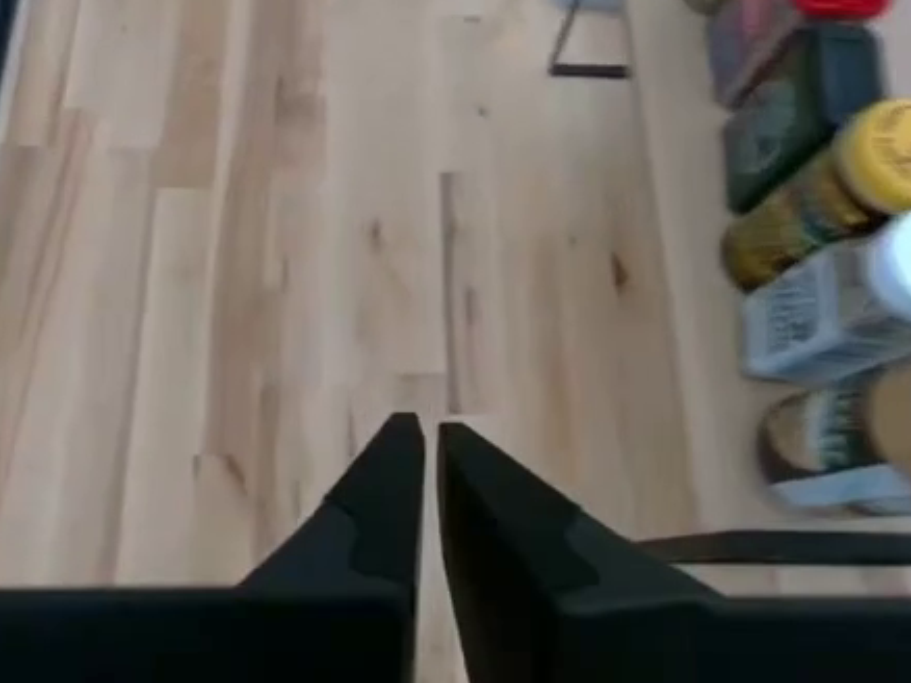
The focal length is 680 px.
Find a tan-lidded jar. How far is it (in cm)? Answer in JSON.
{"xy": [897, 442], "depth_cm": 23.4}
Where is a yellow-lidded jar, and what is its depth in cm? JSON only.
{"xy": [897, 167], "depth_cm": 25.5}
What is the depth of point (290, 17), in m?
0.587
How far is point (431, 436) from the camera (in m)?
0.445
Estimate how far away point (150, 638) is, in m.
0.035
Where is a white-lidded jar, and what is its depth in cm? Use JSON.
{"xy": [860, 305], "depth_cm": 26.0}
